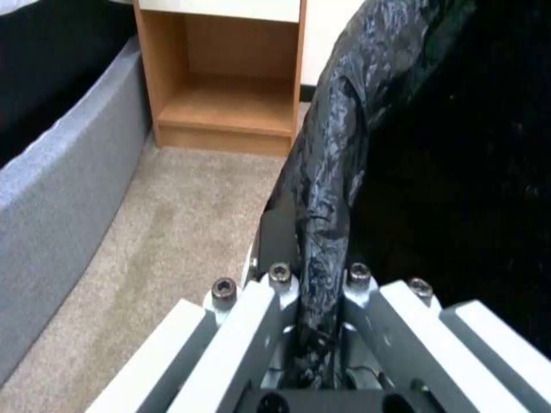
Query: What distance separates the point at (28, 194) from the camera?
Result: 395 millimeters
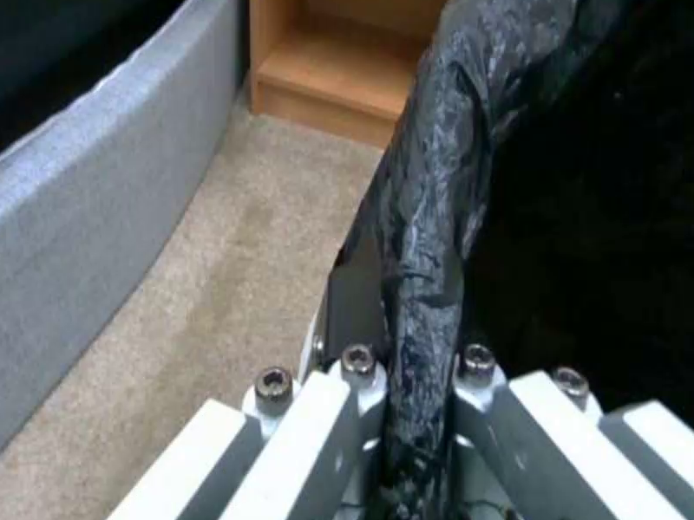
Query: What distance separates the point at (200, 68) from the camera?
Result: 614 millimeters
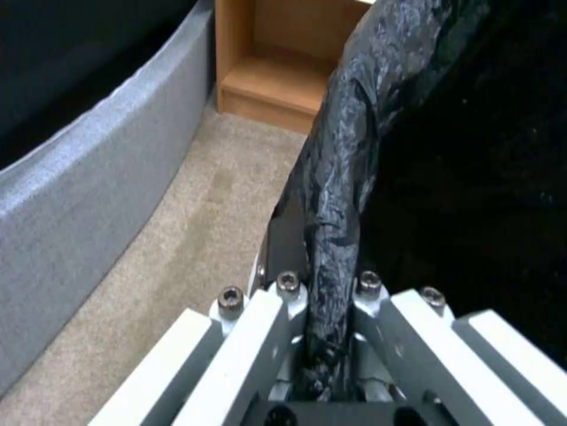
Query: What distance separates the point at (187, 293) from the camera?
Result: 479 millimeters
